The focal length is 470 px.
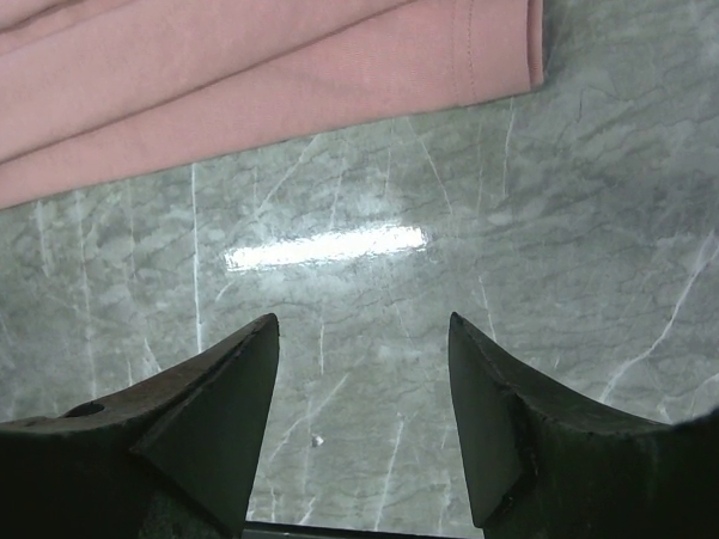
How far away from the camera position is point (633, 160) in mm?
175

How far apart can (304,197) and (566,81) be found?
0.12 meters

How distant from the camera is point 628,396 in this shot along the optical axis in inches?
8.34

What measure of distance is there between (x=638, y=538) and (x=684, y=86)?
173 mm

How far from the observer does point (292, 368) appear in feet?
0.87

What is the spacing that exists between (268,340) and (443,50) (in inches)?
4.97

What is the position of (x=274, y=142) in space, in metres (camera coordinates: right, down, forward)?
(-0.039, -0.058, 0.218)

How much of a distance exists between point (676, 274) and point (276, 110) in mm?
183

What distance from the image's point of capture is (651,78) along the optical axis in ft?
0.54

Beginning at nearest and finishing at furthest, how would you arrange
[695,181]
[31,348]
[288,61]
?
[695,181] → [288,61] → [31,348]

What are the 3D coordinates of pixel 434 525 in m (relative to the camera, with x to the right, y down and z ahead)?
(0.045, 0.154, 0.280)

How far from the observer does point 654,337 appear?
0.649 feet

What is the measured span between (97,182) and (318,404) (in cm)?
16.9

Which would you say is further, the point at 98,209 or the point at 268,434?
the point at 268,434

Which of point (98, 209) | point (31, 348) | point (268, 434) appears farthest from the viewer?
point (31, 348)

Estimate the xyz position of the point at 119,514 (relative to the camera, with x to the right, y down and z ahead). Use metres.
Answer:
(-0.032, 0.033, 0.064)

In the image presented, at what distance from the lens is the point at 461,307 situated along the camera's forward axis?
0.22 metres

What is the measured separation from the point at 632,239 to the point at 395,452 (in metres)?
0.17

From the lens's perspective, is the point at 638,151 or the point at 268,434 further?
the point at 268,434

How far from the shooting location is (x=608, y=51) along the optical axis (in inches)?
6.49

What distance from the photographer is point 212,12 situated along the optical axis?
0.629 ft

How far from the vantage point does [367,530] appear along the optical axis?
29.8cm
